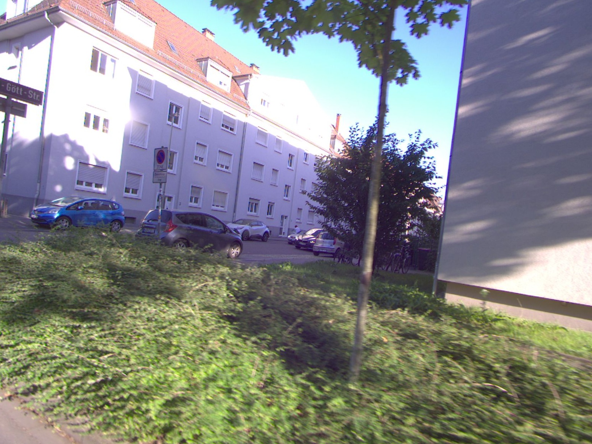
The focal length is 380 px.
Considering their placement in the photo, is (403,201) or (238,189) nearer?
(403,201)

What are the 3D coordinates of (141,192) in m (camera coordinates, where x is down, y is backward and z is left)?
(-1.83, -23.99, 9.84)

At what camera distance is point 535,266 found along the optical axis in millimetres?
8020

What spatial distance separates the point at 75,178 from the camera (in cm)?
2038

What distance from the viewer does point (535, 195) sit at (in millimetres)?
8135

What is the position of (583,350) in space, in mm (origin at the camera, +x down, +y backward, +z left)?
(1878, -5689, -4376)

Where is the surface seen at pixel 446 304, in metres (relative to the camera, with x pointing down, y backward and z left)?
(1.71, -8.05, -3.23)

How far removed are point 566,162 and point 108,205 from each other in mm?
18680

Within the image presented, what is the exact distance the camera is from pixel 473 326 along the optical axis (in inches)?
247

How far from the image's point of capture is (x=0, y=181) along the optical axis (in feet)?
72.5

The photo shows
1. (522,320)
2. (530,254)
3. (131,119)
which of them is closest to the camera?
(522,320)

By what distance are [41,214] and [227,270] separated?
14613 mm

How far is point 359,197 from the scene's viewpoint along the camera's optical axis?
462 inches

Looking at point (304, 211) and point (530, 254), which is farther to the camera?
point (304, 211)

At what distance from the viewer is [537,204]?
8.09 meters

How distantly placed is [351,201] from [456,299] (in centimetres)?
409

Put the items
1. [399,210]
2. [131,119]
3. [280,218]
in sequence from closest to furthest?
[399,210], [131,119], [280,218]

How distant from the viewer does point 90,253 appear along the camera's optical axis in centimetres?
456

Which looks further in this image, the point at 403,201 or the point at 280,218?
the point at 280,218

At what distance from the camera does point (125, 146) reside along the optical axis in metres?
22.7

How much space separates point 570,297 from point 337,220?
608 cm

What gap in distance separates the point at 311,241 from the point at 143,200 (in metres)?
11.2

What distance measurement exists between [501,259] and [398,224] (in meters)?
3.39
